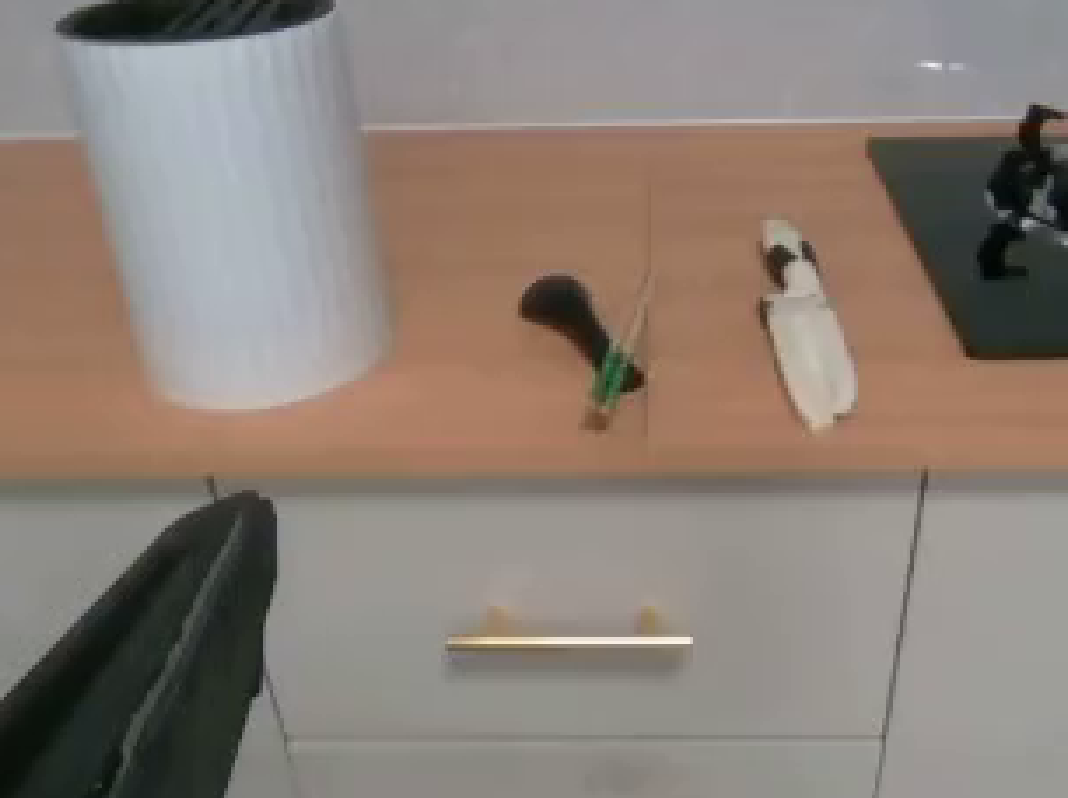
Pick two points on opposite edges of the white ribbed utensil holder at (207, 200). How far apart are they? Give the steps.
Real span ≈ 13.0 cm
Edges: (106, 218), (365, 173)
Span in the image = √((365 − 106)² + (218 − 173)²) = 263 px
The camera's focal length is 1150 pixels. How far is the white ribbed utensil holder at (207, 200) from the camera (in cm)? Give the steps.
Distance = focal length × real span / span in the image = 1150 × 13.0 / 263 = 56.8 cm
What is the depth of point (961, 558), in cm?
63.6
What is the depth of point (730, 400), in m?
0.619
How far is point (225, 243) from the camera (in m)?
0.560
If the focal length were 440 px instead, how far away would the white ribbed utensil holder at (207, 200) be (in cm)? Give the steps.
Distance = focal length × real span / span in the image = 440 × 13.0 / 263 = 21.7 cm
